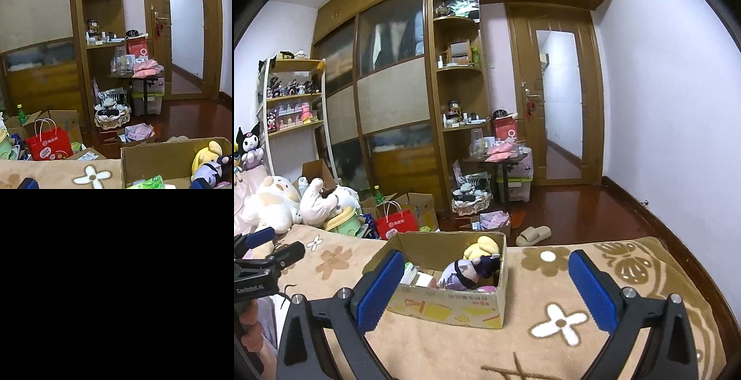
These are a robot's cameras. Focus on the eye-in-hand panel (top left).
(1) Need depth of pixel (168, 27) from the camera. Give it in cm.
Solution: ~180.3 centimeters
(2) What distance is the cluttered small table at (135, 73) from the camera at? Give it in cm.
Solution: ~119.2 centimeters
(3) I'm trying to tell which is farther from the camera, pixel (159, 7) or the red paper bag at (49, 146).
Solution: pixel (159, 7)
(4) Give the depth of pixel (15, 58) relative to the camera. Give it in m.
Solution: ~1.336 meters
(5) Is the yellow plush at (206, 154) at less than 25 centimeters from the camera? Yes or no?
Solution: no
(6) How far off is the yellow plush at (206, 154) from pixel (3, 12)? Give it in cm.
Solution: ~154.1 centimeters
